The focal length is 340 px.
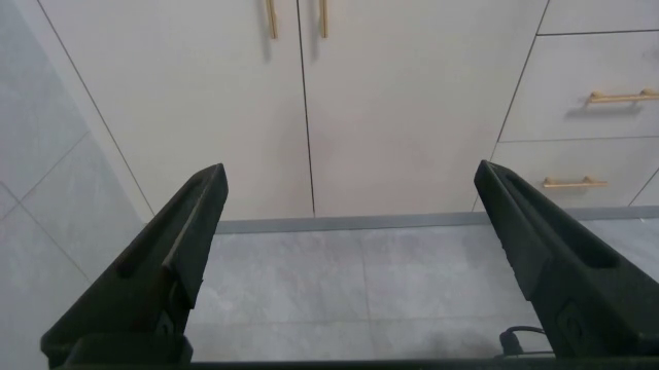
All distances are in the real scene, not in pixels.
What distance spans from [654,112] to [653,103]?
0.026 metres

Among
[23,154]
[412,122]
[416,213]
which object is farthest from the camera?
[416,213]

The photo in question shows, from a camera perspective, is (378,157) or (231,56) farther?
(378,157)

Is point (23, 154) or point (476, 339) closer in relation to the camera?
point (23, 154)

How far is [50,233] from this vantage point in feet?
1.808

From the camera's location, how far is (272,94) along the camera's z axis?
61.9cm

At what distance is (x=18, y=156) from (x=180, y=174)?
0.932ft

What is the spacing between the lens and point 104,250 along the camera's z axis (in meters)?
0.688

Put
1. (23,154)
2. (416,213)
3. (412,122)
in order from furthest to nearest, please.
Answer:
(416,213) > (412,122) > (23,154)

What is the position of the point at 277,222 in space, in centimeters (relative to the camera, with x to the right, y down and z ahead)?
(-14.3, 9.5, 95.5)

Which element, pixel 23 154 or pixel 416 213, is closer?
pixel 23 154

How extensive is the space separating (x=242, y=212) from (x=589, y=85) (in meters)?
0.783

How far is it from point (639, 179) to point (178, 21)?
1.071m

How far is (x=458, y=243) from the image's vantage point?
3.118ft

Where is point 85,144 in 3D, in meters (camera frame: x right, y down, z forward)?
(-0.461, -0.085, 0.636)

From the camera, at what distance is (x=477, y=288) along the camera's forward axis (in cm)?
86.2

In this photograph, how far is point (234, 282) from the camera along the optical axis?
88.3 centimetres

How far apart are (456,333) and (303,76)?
0.670m

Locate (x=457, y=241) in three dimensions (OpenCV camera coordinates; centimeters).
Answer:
(36.9, 14.8, 95.5)

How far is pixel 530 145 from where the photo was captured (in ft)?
2.389

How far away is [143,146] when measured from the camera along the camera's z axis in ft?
2.248

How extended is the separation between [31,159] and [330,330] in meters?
0.664

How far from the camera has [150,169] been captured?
0.730 meters
